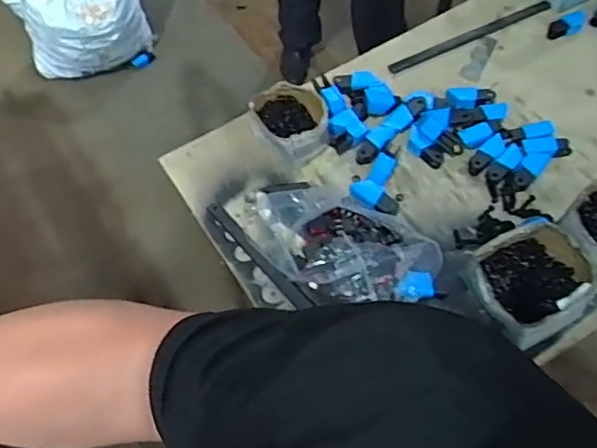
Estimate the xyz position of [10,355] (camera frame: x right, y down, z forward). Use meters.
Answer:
(-0.198, 0.091, 0.417)

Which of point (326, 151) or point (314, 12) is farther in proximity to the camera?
point (314, 12)

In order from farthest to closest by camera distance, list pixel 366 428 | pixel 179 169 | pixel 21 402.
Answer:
pixel 179 169 > pixel 21 402 > pixel 366 428

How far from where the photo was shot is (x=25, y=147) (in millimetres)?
2180

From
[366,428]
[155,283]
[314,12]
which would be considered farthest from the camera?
[314,12]

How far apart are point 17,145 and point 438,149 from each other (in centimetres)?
171.0

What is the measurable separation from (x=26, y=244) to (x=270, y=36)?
1.274m

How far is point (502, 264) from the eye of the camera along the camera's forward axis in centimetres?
85.5

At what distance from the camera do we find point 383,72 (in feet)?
4.264

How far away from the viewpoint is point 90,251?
6.334 ft

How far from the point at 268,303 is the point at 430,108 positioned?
0.458 metres

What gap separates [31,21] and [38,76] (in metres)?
0.256

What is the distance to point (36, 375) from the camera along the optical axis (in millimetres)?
417

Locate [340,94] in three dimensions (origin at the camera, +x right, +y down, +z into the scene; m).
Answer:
(0.078, -0.239, 1.119)

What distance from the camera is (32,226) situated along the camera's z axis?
1.834 meters

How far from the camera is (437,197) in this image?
3.295ft

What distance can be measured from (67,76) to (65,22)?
0.259 metres

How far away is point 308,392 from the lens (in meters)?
0.288

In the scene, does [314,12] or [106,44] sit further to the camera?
[314,12]

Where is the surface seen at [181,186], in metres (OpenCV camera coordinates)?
(-0.196, -0.063, 1.015)

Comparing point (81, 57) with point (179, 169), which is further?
point (81, 57)

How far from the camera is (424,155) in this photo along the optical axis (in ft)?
3.419

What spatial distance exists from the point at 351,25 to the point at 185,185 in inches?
60.08
